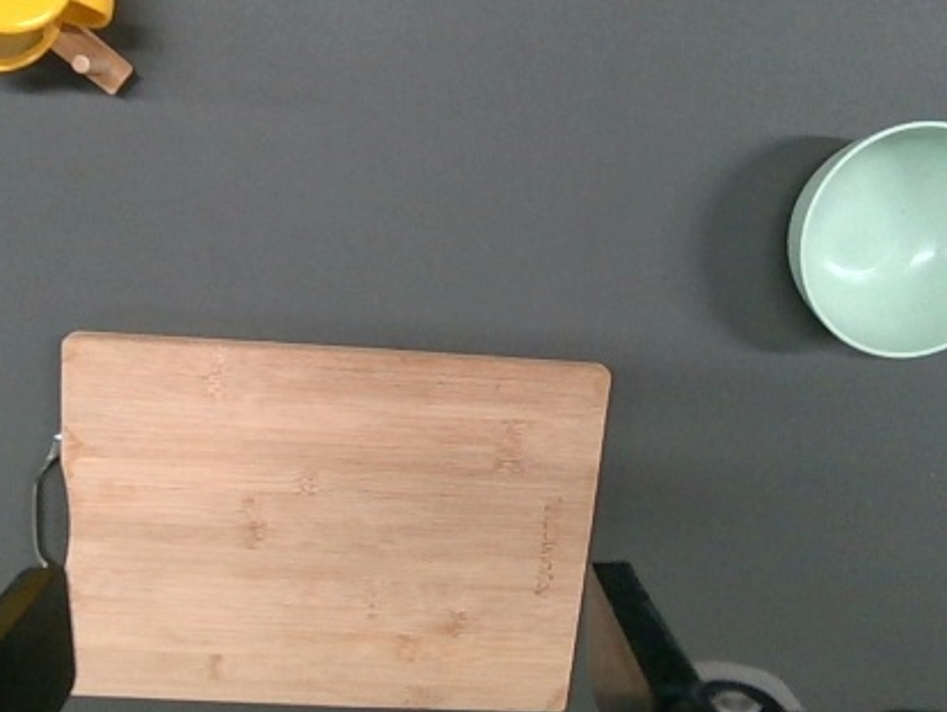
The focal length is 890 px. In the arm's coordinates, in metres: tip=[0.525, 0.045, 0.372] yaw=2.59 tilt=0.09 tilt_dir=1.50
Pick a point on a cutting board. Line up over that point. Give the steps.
Cutting board: at (332, 518)
Where the gripper would land: (345, 286)
Offset right in the image ≈ -0.012 m
Offset up in the image ≈ -0.144 m
Image right, in the arm's axes = (cos(yaw), sin(yaw)) = (cos(2.59), sin(2.59)) = (-0.852, 0.524)
Image up, in the arm's axes = (-sin(yaw), cos(yaw)) = (-0.524, -0.852)
Move = offset right × image right + offset up × image up = -0.012 × (-0.852, 0.524) + (-0.144) × (-0.524, -0.852) = (0.086, 0.116) m
New position = tip + move = (0.525, 0.045) + (0.086, 0.116) = (0.611, 0.161) m
Length of the move = √(0.086² + 0.116²) = 0.144 m
Lined up already (within 0.02 m)? 0.144 ≥ 0.02, so no
